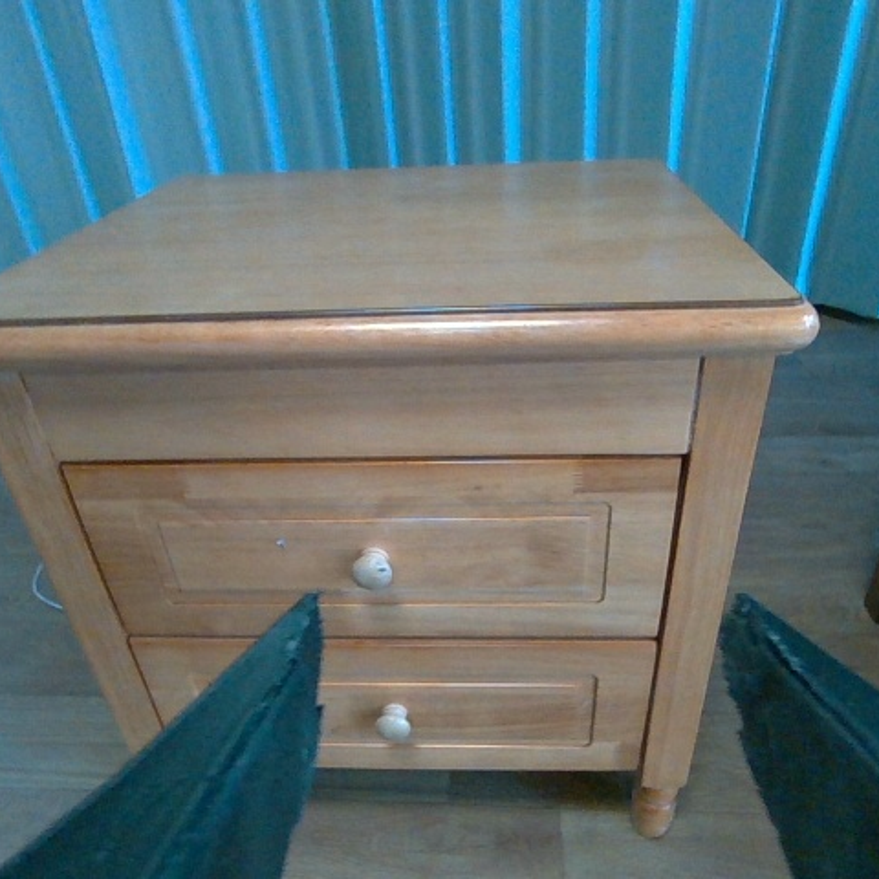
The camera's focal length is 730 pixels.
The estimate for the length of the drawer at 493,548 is 36.7 cm.
